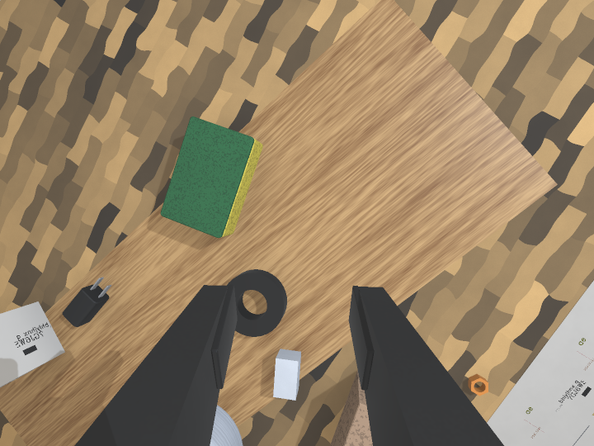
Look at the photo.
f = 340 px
The camera sees the block seen at <287, 374> at a depth of 0.352 m.
From the lens, the sponge seen at <211, 177> is about 0.332 m away.
The nut seen at <482, 388> sits 0.343 m from the camera.
The spot at pixel <552, 126> sits 0.323 m from the camera.
The plug seen at <86, 304> appears at a camera distance of 0.378 m.
The spot at pixel <34, 148> has a depth from the camera of 0.404 m.
The vector from the nut seen at <482, 388> to the plug seen at <86, 304> has a length of 0.427 m.
